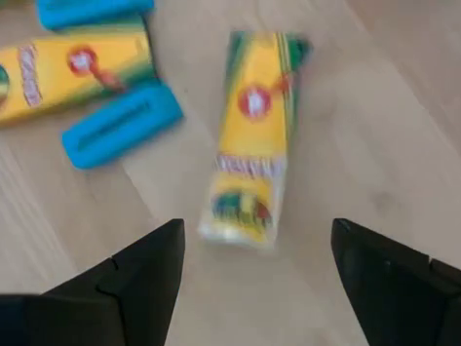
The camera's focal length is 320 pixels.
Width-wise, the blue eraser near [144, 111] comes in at 1 inch.
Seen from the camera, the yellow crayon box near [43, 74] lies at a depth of 6 inches.
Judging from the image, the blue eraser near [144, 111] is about 2 inches long.
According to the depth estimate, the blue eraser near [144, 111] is 6 inches from the camera.
